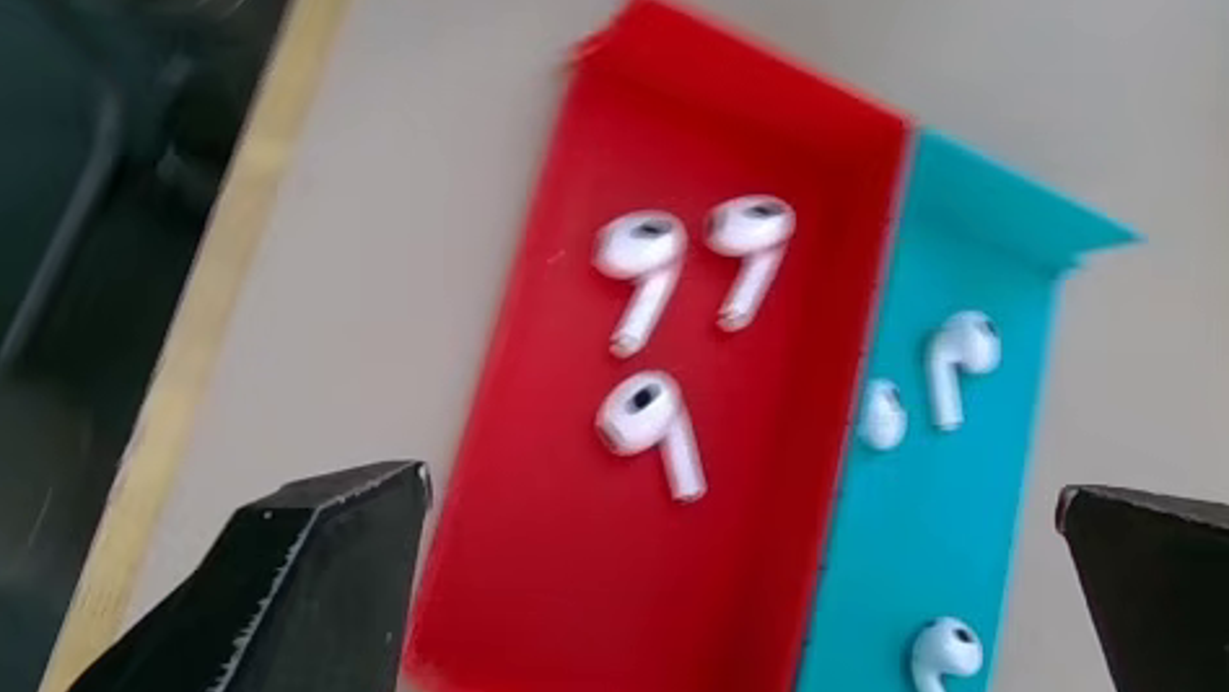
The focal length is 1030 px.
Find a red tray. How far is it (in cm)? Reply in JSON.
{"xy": [584, 599], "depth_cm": 22.8}
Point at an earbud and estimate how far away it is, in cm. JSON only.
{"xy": [644, 413], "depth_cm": 22.8}
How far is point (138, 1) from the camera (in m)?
0.408
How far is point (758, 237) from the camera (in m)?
0.243
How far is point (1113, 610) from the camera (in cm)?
9.4
